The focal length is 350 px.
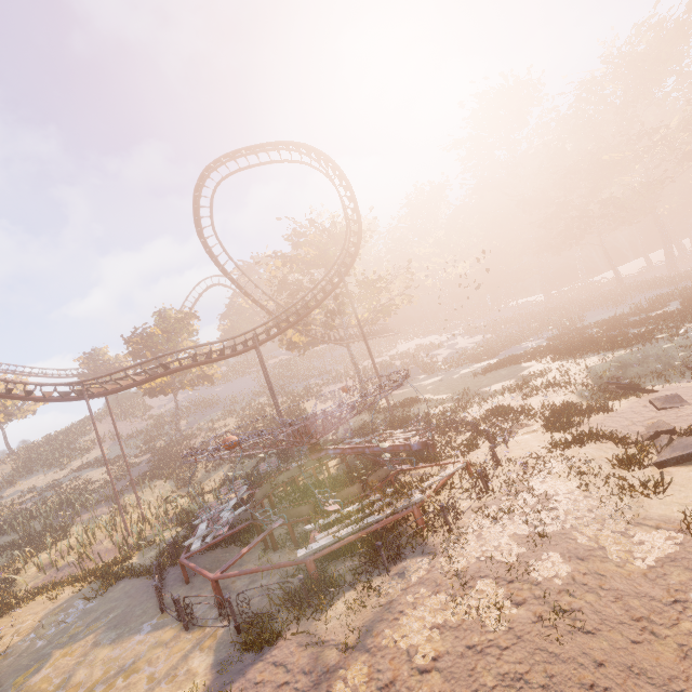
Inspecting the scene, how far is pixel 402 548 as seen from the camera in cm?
911

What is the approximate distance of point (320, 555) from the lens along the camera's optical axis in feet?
29.6

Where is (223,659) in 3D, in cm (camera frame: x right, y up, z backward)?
(-273, -698, -771)

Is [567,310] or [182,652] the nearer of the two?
[182,652]

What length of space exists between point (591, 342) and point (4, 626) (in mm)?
33101

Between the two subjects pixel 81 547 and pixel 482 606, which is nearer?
pixel 482 606

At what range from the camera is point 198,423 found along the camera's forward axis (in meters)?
47.6

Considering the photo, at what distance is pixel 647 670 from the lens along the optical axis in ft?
15.4

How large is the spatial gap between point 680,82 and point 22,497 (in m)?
114

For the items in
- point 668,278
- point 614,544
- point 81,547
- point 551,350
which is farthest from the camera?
point 668,278

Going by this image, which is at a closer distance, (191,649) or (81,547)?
(191,649)

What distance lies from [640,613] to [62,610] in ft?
61.3

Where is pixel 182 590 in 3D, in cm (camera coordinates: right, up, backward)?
(-554, -828, -1170)

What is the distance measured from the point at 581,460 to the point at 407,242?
206 ft

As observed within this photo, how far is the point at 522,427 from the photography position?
14867mm

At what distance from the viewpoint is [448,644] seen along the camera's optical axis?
5.83m

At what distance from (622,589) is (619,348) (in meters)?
18.1

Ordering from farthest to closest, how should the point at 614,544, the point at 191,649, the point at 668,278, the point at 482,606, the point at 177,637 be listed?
the point at 668,278
the point at 177,637
the point at 191,649
the point at 614,544
the point at 482,606

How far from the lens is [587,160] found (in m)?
50.0

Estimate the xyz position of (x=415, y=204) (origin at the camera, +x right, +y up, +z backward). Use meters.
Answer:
(12.47, 25.23, -61.88)

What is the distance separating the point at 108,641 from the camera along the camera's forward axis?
1012 cm

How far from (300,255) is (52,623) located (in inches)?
1127

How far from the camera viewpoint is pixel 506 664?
5.17 metres
